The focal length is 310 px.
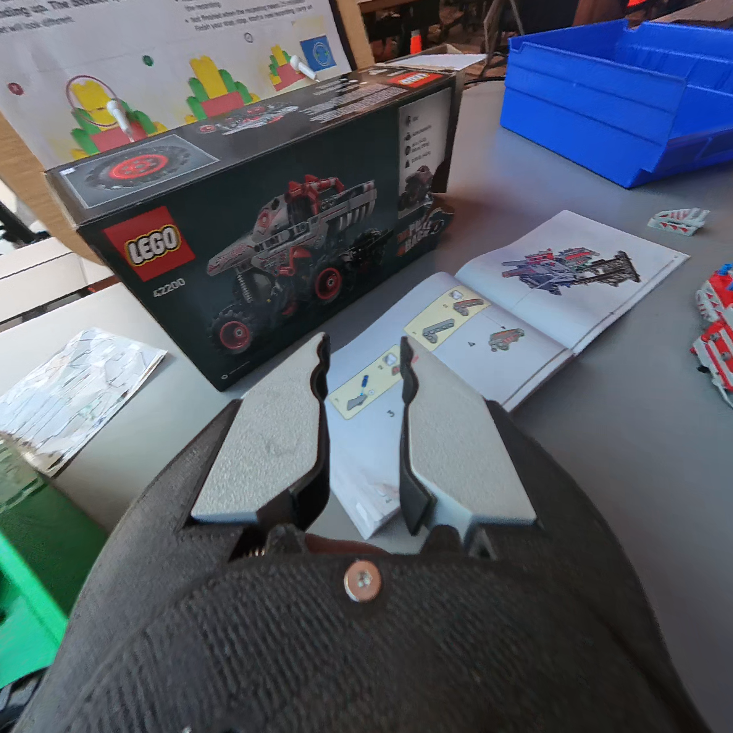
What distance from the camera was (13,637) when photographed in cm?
16.3

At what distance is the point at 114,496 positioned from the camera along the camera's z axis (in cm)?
20.5

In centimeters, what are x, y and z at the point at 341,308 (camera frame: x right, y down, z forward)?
(-2.3, -5.4, 28.9)

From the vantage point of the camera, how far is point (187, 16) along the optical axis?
0.782 feet

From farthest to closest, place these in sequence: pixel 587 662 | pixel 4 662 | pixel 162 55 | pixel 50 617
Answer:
pixel 162 55
pixel 4 662
pixel 50 617
pixel 587 662

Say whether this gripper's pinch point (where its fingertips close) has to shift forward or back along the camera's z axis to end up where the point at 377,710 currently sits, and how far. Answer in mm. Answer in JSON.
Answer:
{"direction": "back", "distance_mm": 114}

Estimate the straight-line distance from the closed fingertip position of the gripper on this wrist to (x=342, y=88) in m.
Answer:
0.208

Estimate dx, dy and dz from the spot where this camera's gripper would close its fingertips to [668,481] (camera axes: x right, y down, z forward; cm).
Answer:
(18.1, 8.4, 3.2)

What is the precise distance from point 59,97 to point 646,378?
459 mm

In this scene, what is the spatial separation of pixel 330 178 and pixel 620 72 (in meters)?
0.378

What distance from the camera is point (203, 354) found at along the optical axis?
21.5cm

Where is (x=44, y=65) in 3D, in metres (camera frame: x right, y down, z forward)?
(-0.214, -0.201, 0.205)

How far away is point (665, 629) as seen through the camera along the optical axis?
147mm

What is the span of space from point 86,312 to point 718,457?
535 millimetres

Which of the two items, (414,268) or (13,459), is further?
(414,268)

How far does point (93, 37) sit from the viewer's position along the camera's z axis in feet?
0.704

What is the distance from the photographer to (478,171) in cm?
43.6

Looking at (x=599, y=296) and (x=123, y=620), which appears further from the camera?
(x=599, y=296)

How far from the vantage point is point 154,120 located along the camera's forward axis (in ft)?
0.790

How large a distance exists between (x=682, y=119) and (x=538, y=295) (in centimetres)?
45.6

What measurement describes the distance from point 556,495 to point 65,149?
1.142ft

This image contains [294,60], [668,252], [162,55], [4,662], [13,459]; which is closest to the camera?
[4,662]

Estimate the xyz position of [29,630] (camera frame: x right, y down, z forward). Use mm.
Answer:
(-180, 141, 164)

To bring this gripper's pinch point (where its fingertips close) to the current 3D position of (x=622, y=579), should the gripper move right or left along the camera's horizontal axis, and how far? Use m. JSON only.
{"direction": "right", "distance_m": 0.045}

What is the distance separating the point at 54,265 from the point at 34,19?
0.267 m

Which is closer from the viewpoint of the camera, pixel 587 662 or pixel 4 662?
pixel 587 662

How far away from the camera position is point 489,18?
89.44 inches
